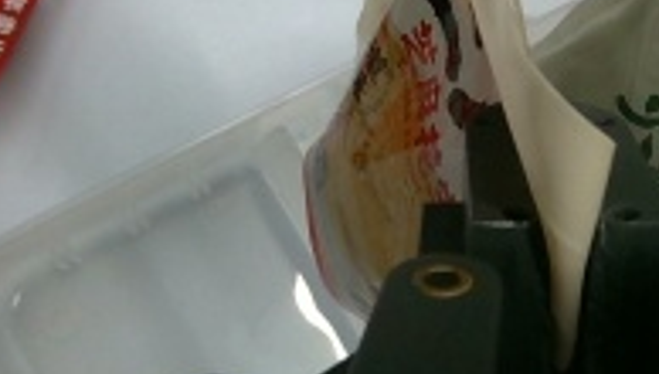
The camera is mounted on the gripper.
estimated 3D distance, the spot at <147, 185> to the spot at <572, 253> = 238 millimeters
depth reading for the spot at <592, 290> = 76 millimeters
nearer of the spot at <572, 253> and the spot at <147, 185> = The spot at <572, 253>
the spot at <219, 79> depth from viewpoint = 307 millimeters
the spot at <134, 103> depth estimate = 300 millimeters
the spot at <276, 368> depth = 301 millimeters
